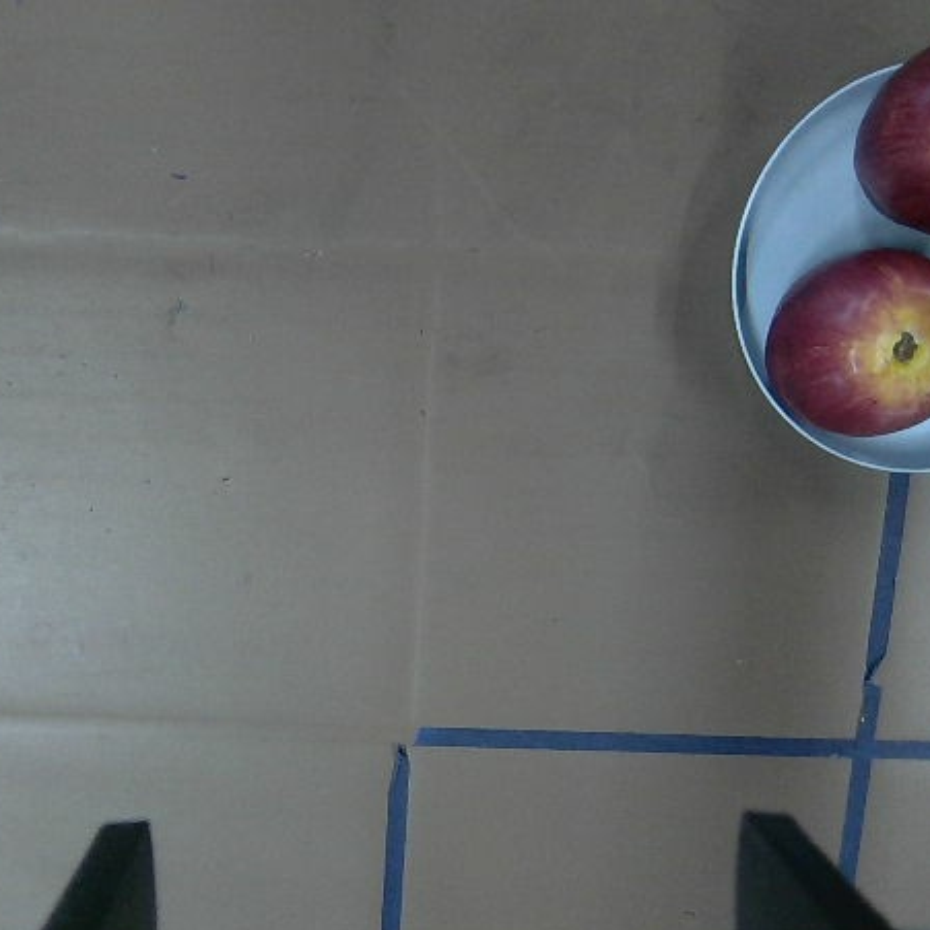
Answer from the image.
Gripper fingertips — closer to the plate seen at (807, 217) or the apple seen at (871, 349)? The apple.
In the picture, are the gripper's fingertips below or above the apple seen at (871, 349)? Below.
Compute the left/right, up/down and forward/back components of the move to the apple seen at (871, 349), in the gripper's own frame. Right 193 mm, up 96 mm and forward 239 mm.
